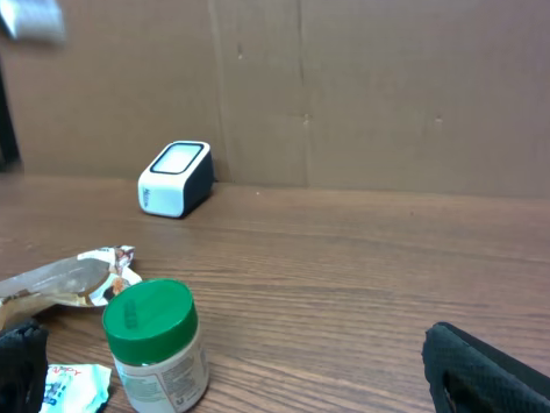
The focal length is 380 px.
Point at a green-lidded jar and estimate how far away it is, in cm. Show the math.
Pixel: (150, 318)
Edges: (114, 357), (200, 337)
Apparent size = sqrt((200 - 114)^2 + (357 - 337)^2) = 88 px
Real size: about 6.1 cm
Distance from the camera = focal length * real size / apparent size = 380 * 6.1 / 88 = 26.3 cm
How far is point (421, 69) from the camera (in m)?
0.515
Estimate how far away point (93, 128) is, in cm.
79.6
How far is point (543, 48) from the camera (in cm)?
45.7
